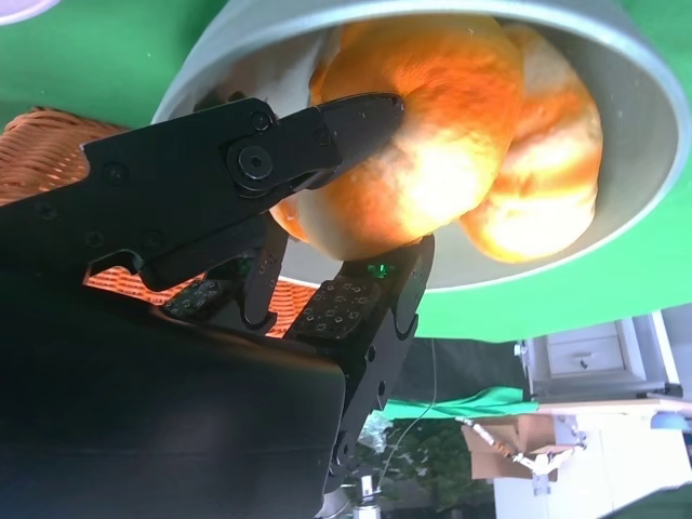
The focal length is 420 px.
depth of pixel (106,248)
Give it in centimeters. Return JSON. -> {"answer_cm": 6.6}
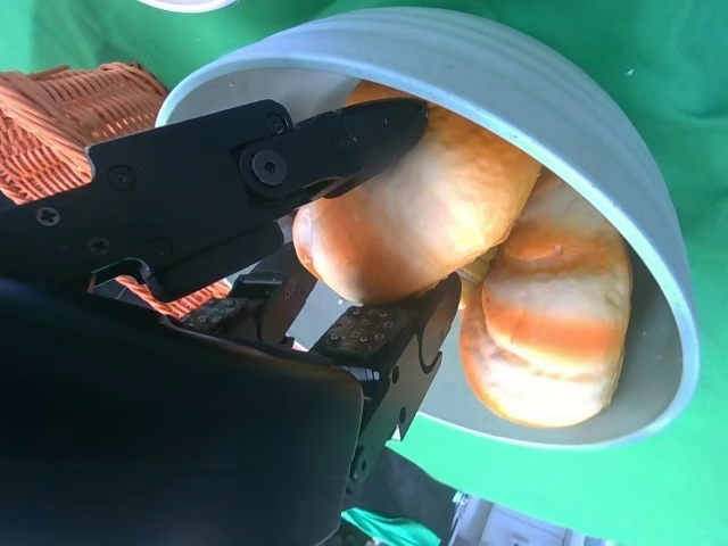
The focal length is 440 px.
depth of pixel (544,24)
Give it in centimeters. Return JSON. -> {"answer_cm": 14.8}
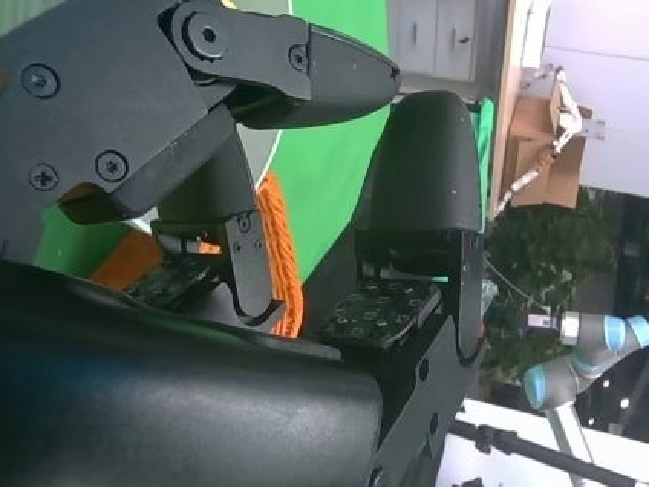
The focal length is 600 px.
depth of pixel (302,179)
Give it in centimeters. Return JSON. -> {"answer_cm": 68.5}
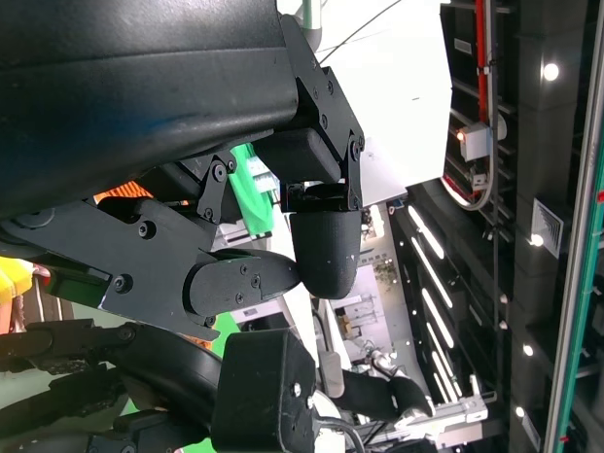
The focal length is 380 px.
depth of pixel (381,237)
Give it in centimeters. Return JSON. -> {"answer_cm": 593.8}
